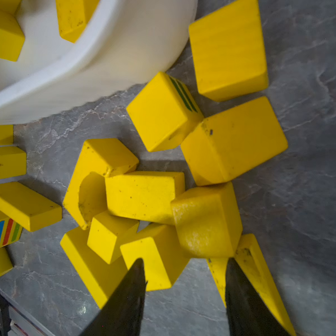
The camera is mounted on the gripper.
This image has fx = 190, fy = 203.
Before approaching the rounded block at [206, 222], the arm must first move 1.1 cm to the right and 2.2 cm up.
Along the tool axis, the rounded block at [206, 222] sits beyond the tool tip by 1.0 cm.
